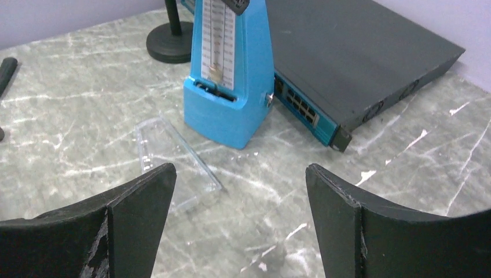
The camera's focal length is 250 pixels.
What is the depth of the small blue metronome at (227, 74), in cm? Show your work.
Actual size ≈ 10.0 cm
Edges: (190, 74), (274, 74)
Apparent size = 274 - 190 = 84 px
Depth = focal length · actual size / apparent size = 250 · 10.0 / 84 = 29.8 cm
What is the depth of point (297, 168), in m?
0.30
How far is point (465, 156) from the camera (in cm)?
32.4
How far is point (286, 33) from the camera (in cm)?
40.0
